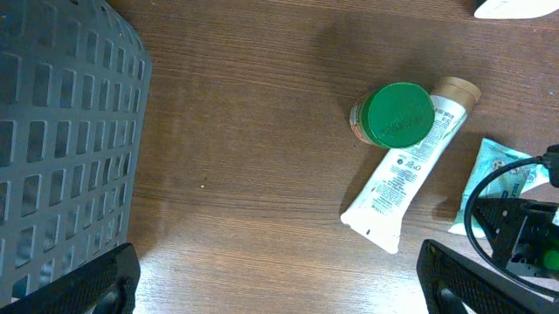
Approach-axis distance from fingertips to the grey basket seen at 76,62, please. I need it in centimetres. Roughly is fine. Roughly 15 centimetres.
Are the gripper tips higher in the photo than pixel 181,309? Yes.
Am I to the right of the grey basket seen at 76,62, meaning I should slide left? yes
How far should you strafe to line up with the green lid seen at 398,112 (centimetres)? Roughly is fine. Maybe 12 centimetres right.
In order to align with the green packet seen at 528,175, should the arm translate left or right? Easy: right.
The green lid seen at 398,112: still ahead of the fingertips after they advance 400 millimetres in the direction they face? no
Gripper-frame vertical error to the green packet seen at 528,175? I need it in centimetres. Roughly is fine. You'd move 9 centimetres down.
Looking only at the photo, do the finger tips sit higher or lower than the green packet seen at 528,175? In the photo, the finger tips appear lower than the green packet seen at 528,175.
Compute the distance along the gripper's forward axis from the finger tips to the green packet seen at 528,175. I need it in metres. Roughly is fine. Still 0.22 metres.
